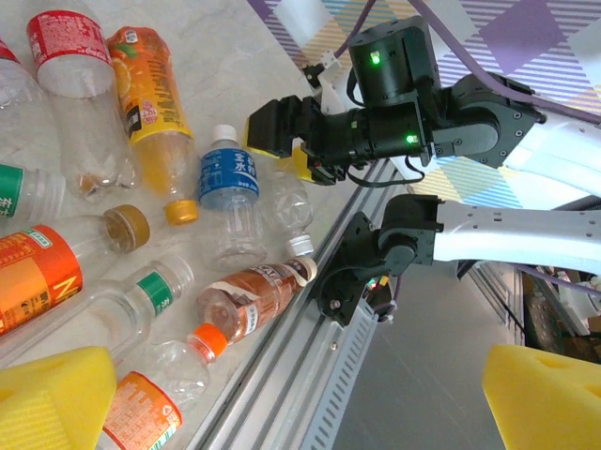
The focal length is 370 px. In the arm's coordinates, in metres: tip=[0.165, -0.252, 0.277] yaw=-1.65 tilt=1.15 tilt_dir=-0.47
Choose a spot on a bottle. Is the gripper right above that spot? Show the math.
Bottle: at (161, 140)
Going straight down, the gripper lands at: (59, 420)
Gap right in the picture ~ 0.006 m
Gap up in the picture ~ 0.232 m
Picture right, in the arm's axes = (cos(yaw), sin(yaw)) = (cos(-1.65), sin(-1.65)) = (-0.079, -0.997)
Picture up, in the arm's axes = (-sin(yaw), cos(yaw)) = (0.997, -0.079)
Move = gap right * picture right + gap up * picture up = 0.006 * (-0.079, -0.997) + 0.232 * (0.997, -0.079) = (0.231, -0.024) m
New position = tip + move = (0.165, -0.252) + (0.231, -0.024) = (0.396, -0.276) m
Distance to move = sqrt(0.231**2 + (-0.024)**2) = 0.232 m
Lined up (within 0.02 m)? 0.232 >= 0.02, so no
